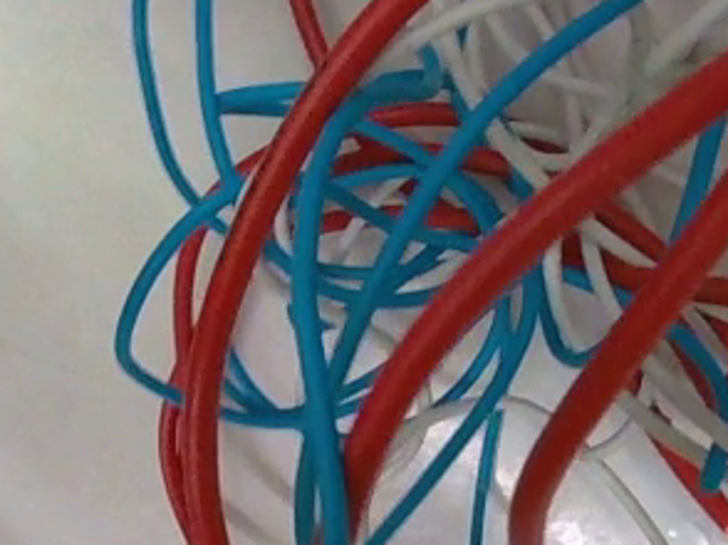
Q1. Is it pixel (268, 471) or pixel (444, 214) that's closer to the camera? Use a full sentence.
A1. In the comparison between pixel (268, 471) and pixel (444, 214), the closer to the camera is pixel (444, 214).

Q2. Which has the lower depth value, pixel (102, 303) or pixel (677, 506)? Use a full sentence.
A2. In the depth comparison of pixel (102, 303) and pixel (677, 506), the closer one is pixel (677, 506).

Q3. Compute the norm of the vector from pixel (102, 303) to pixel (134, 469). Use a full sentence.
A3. The actual distance between pixel (102, 303) and pixel (134, 469) is close to 0.033 m.

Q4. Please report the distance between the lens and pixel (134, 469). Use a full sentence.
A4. Pixel (134, 469) is at a depth of 0.183 m.

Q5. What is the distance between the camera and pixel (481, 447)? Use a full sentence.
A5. The distance between the lens and pixel (481, 447) is 0.148 m.

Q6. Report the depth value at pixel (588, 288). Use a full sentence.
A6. In this image, the depth of pixel (588, 288) is roughly 0.131 m.

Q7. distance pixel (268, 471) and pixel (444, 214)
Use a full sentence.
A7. The real-world distance between pixel (268, 471) and pixel (444, 214) is approximately 0.063 m.

